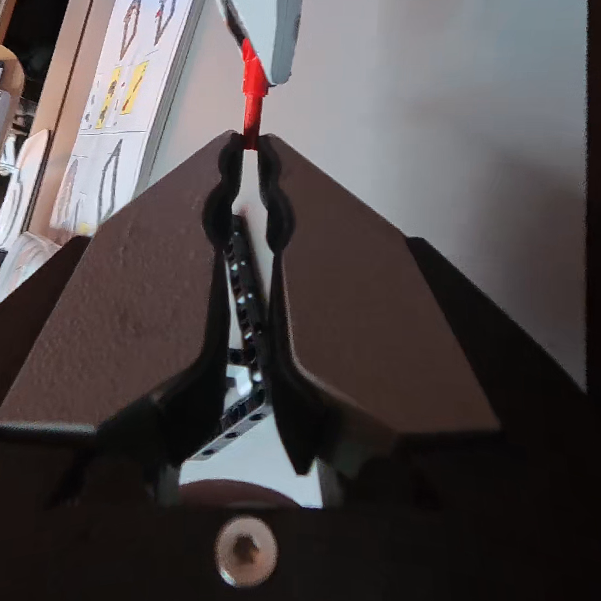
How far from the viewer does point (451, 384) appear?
3.00 inches

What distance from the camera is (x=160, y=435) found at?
7.2cm

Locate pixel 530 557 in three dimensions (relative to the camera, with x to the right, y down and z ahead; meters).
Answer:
(0.021, 0.023, 0.059)

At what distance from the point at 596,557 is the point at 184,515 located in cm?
4.2

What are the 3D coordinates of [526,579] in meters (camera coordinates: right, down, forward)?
(0.020, 0.024, 0.057)

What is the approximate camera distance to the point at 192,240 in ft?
0.30

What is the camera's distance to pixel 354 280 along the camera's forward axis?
0.290 ft

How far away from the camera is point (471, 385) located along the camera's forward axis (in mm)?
76

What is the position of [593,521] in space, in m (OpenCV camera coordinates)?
(0.030, 0.022, 0.065)

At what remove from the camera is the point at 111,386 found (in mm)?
71

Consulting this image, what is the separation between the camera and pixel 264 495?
7.35 inches

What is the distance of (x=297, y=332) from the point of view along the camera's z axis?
80mm

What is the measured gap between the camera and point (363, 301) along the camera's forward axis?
0.280 ft
